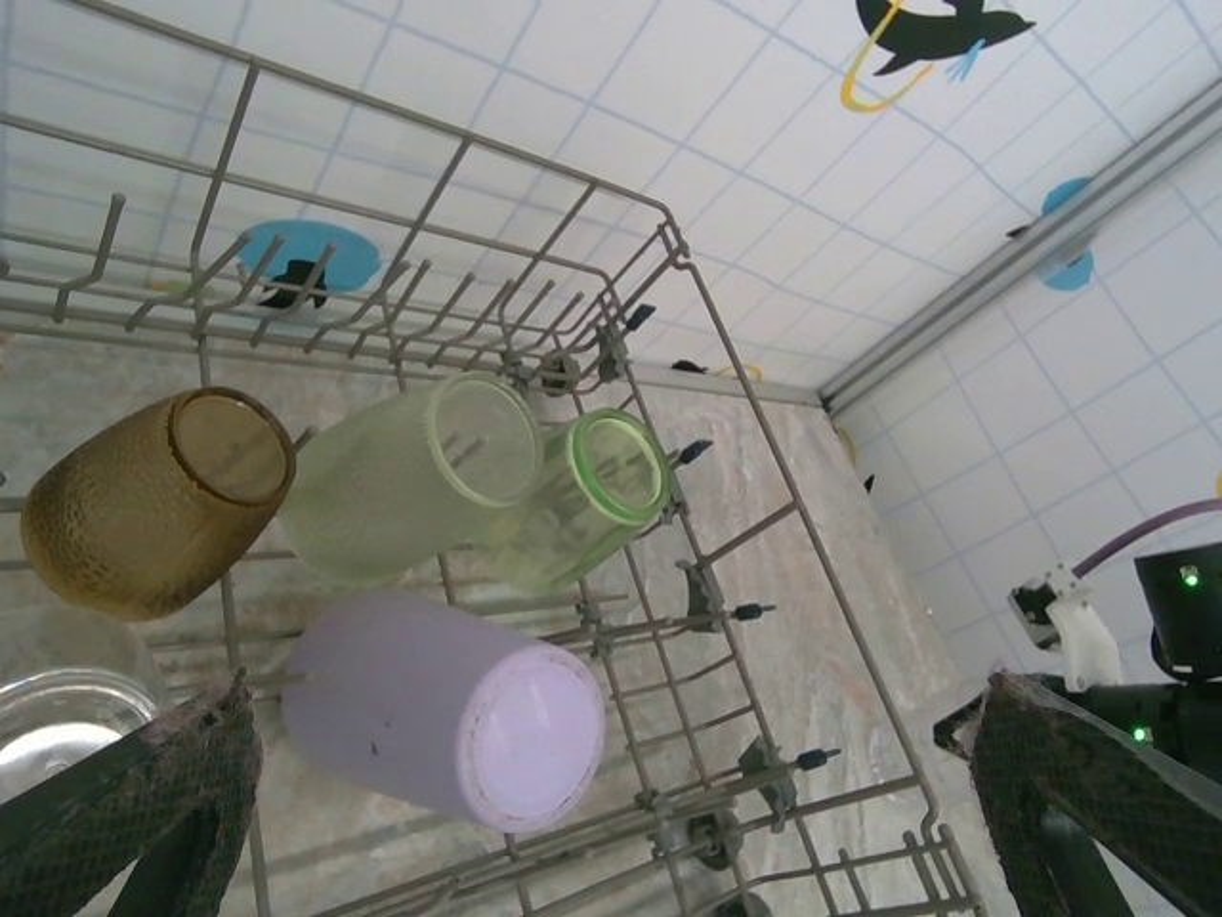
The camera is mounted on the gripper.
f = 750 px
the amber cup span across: 0.066 m
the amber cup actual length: 0.098 m
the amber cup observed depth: 0.253 m
